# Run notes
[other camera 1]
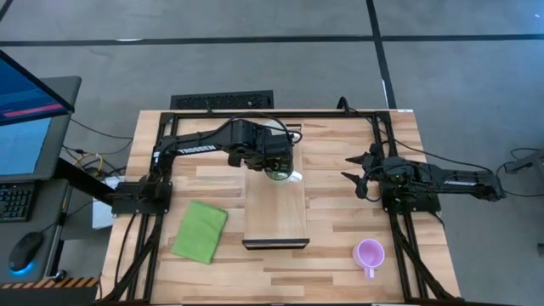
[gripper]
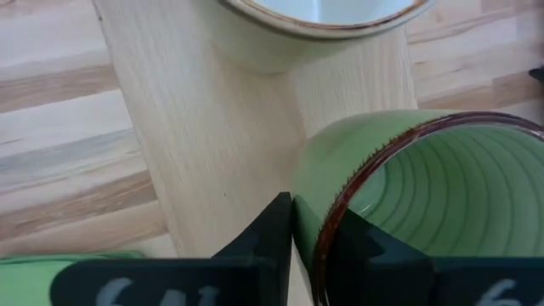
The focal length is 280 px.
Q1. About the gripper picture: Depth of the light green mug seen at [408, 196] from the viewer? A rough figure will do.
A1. About 5 inches.

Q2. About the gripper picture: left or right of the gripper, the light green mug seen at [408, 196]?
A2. Right.

